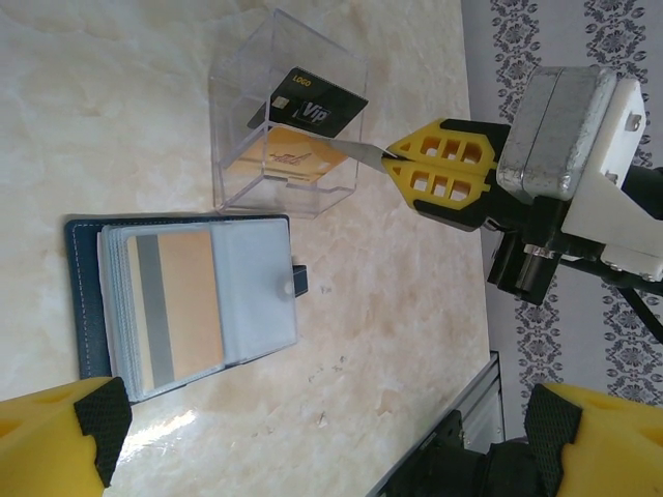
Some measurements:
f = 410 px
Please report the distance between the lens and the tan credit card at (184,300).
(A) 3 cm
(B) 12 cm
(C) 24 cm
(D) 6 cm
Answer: C
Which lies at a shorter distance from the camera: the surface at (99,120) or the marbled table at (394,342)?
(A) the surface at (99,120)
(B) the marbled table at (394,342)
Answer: A
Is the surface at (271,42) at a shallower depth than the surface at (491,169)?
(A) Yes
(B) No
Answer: B
